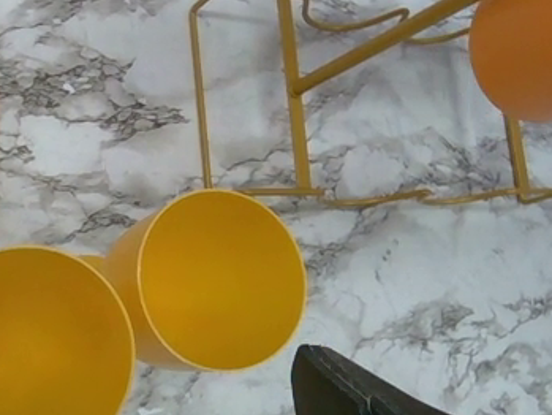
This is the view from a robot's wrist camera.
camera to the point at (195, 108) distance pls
0.511 m
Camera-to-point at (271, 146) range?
0.545 m
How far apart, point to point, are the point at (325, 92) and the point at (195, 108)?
0.126 m
